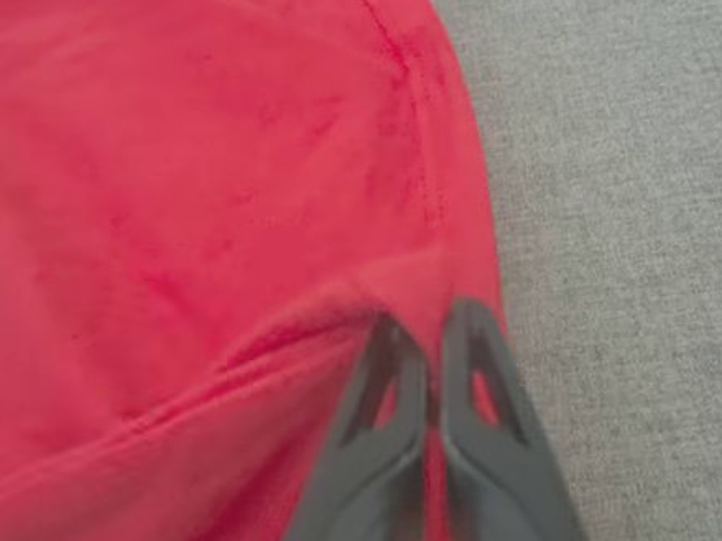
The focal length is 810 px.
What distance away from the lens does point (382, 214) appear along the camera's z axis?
0.676ft

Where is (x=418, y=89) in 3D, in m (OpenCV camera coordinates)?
(0.017, -0.051, 0.228)

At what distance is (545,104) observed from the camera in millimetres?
222

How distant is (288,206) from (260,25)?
0.071m

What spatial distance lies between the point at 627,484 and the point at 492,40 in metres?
0.144

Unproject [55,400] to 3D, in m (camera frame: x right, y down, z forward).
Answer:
(-0.069, 0.030, 0.193)

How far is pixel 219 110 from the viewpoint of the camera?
24.3 cm

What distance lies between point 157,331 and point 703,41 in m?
0.171

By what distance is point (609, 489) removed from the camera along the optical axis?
157 millimetres

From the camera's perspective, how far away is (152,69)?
0.259 m

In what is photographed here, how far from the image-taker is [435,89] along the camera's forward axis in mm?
224

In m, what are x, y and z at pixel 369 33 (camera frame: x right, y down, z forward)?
(0.003, -0.073, 0.250)

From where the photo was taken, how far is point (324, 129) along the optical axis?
230mm

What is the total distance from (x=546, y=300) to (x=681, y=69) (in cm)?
8.7

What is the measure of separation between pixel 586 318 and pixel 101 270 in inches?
4.92

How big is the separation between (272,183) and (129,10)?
0.094 meters

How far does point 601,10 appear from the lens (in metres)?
0.243

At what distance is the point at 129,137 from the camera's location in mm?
244
